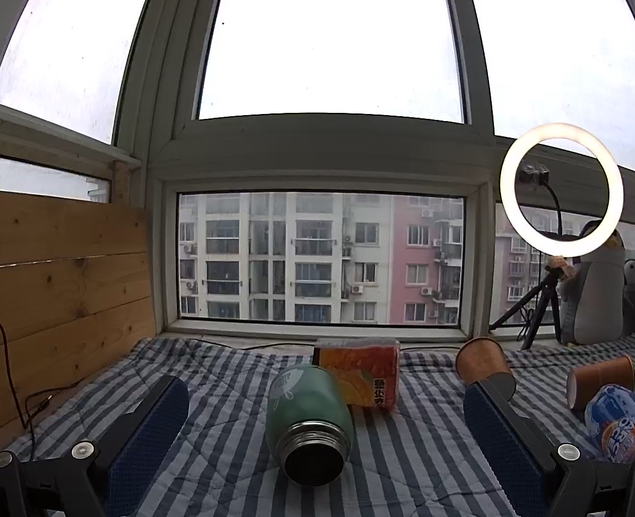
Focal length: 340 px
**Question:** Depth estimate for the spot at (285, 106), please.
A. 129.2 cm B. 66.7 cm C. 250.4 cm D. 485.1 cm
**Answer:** B. 66.7 cm

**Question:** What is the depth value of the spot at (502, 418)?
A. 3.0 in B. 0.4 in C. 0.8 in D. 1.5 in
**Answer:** A. 3.0 in

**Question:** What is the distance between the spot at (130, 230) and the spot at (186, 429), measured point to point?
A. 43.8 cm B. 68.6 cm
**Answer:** A. 43.8 cm

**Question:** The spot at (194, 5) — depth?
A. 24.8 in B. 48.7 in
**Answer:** A. 24.8 in

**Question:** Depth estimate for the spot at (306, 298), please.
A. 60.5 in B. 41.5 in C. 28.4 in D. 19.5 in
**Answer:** C. 28.4 in

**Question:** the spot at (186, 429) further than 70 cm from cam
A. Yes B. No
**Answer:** B. No

